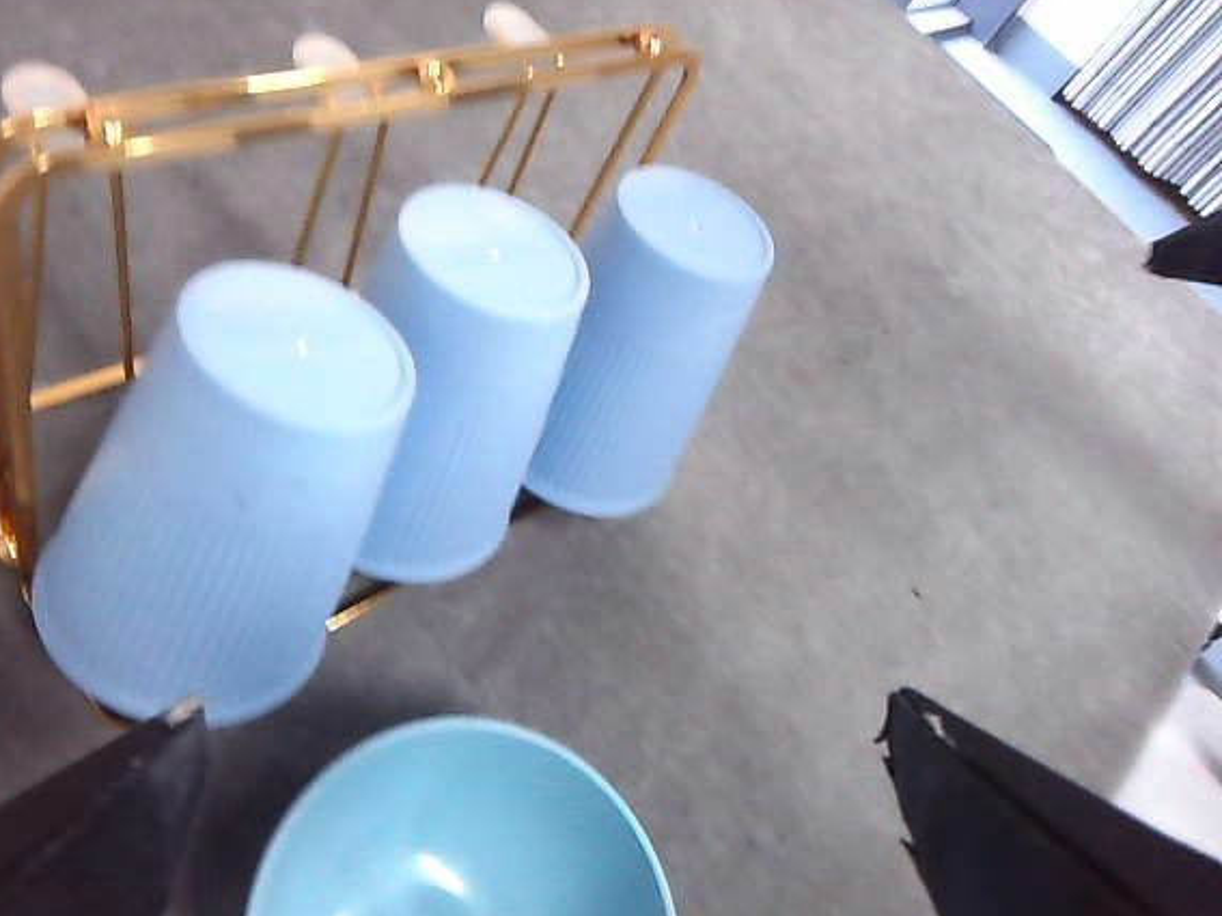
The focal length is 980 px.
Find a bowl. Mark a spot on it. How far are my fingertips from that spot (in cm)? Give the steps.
Where the fingertips would meet: at (556, 725), depth ≈ 12.3 cm
Bowl: at (457, 865), depth ≈ 31.4 cm
Forward = object depth - fingertip depth = 31.4 - 12.3 = 19.1 cm
Right of the fingertips ≈ -3.0 cm
Down from the fingertips ≈ 9.0 cm
Distance = sqrt(forward^2 + right^2 + down^2) = sqrt(19.1^2 + (-3.0)^2 + 9.0^2) = 21.3 cm
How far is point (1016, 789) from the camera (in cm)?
9.3
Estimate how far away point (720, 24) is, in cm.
74.5
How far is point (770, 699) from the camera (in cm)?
41.4
